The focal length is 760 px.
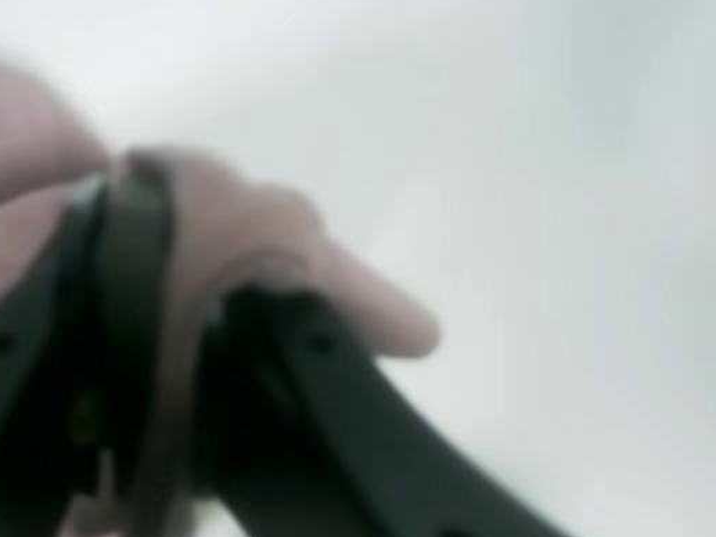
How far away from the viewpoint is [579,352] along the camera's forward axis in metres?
0.234

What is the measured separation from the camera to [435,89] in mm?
256

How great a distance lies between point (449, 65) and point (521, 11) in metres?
0.027

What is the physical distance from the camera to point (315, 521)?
7.5cm

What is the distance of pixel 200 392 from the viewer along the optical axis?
0.319ft

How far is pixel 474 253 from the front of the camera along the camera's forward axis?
0.242 meters

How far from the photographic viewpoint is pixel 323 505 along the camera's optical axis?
7.3 centimetres

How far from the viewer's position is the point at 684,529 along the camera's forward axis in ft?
0.724

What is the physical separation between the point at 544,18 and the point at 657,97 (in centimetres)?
4.1

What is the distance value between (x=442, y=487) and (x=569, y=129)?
0.198 metres

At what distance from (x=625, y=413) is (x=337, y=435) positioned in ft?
0.570

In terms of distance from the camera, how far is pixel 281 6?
0.269m

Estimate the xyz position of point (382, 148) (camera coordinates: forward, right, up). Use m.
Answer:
(0.253, 0.006, 0.038)

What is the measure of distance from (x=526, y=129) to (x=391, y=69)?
0.046 meters

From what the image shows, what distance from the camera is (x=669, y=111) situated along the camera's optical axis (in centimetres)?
24.8

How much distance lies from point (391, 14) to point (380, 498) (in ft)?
0.737

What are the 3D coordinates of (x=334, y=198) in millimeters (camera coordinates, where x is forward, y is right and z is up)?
(250, -9, 22)

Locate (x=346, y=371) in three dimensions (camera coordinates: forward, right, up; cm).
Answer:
(8.2, -0.2, -1.1)
